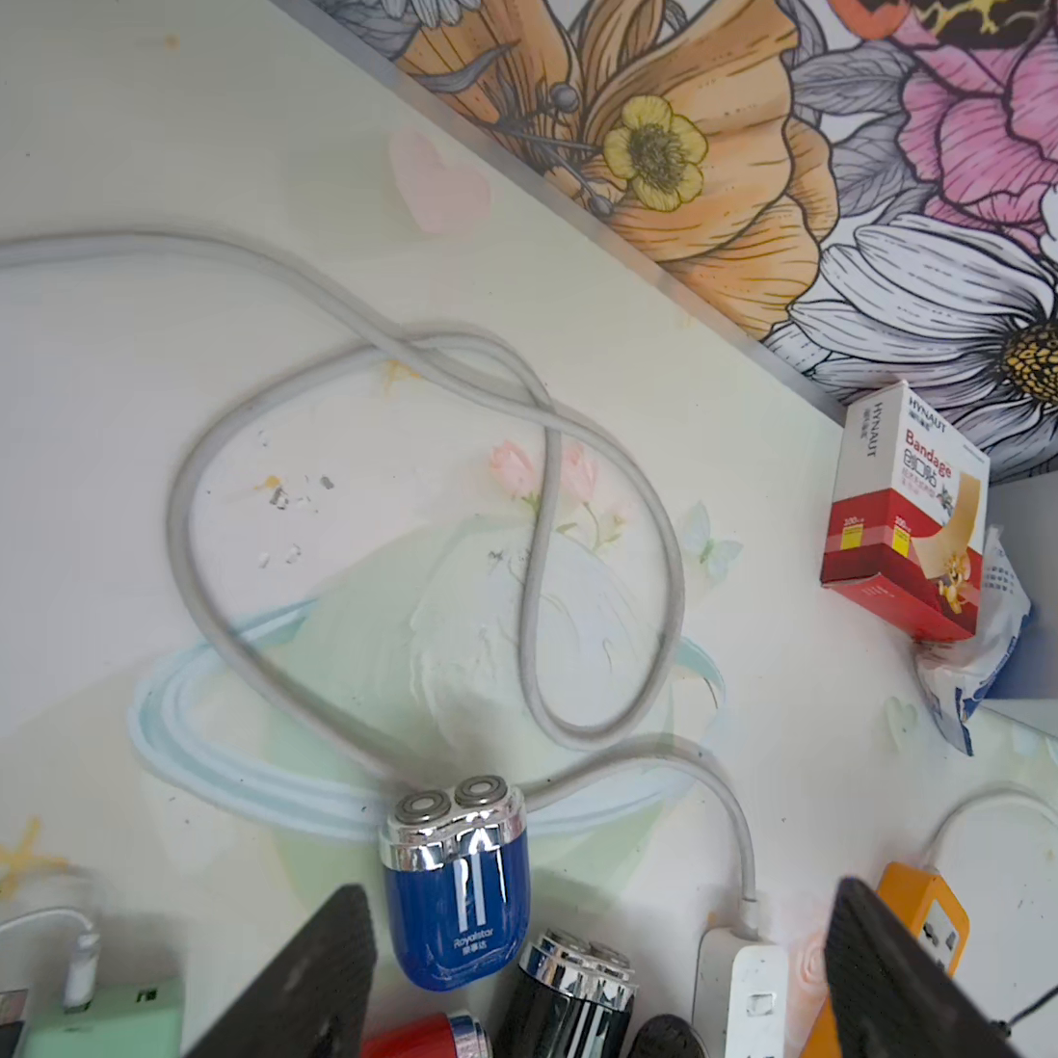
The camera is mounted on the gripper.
> The blue shaver at pixel column 457, row 865 — how wide is it in reality (inches)?
2.1
